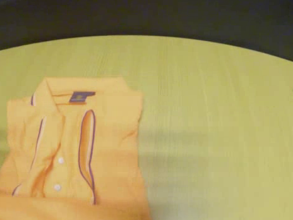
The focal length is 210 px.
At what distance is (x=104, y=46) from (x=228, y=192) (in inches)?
16.90

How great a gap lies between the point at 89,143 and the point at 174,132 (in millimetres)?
130

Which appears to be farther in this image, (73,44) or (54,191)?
(73,44)

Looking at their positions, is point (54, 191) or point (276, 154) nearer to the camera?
point (54, 191)

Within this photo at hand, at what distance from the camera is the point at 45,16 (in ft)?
1.306

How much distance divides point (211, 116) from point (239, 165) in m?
0.104

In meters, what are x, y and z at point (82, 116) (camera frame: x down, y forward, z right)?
(0.009, 0.314, -0.102)

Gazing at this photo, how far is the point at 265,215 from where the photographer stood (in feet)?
0.734

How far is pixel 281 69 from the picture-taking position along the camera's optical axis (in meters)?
0.447

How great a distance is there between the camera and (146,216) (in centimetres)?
22.4

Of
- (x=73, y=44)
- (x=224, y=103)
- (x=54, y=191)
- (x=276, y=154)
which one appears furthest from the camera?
(x=73, y=44)

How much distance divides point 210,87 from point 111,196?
28.8cm

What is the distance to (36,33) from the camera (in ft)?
1.467

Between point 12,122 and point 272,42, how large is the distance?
2.024ft

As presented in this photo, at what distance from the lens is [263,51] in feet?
1.537

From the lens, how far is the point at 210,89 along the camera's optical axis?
38.0cm

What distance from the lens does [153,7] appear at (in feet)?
1.307

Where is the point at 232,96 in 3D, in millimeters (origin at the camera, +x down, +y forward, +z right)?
(-37, 370, 166)

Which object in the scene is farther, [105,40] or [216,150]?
[105,40]

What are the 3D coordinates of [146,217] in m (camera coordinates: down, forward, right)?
(0.153, 0.223, 0.002)

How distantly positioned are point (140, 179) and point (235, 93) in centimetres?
26.4

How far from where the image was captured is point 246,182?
25.9 cm

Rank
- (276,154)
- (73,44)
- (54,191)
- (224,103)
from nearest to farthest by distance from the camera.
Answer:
(54,191) → (276,154) → (224,103) → (73,44)
